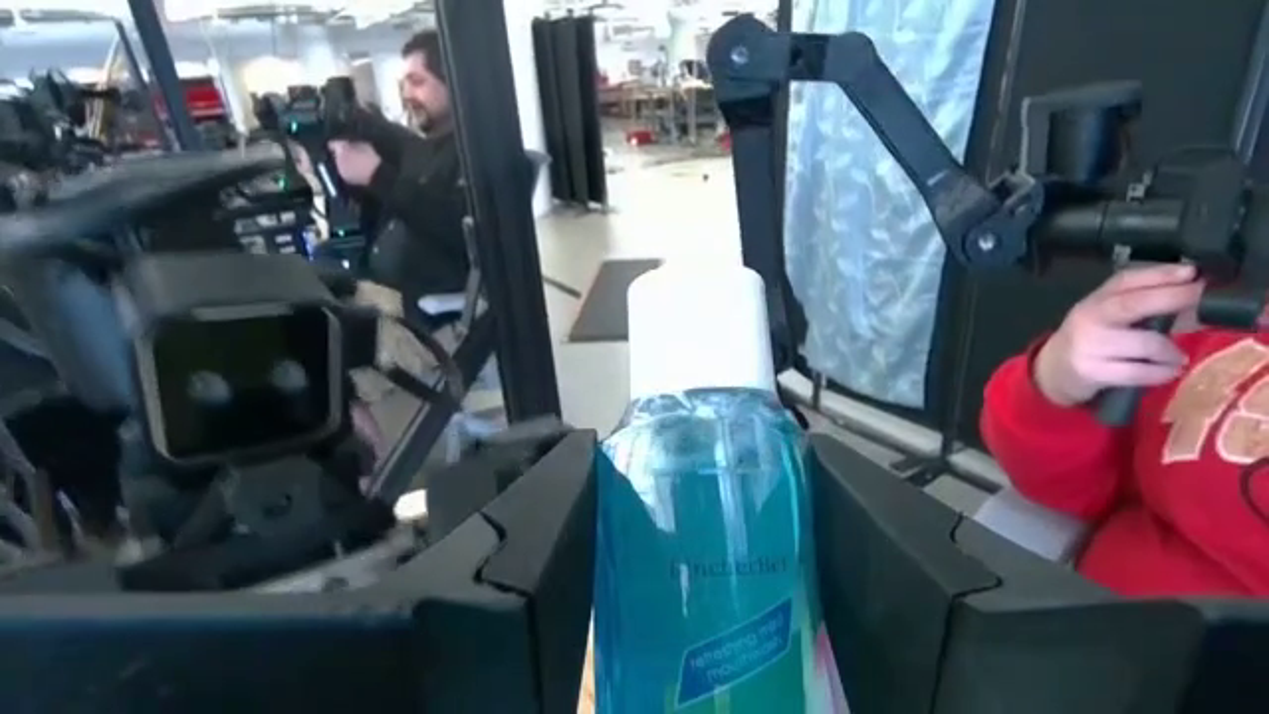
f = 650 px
<question>Measure the width of the white cap from the image.</question>
<answer>About 22 millimeters</answer>
<question>I want to know how far the red sleeve seen at (1049, 441) is from the white cap seen at (694, 316).</question>
<answer>About 508 millimeters</answer>
<question>Which object has the greater depth, the white cap or the red sleeve?</question>
<answer>The red sleeve</answer>
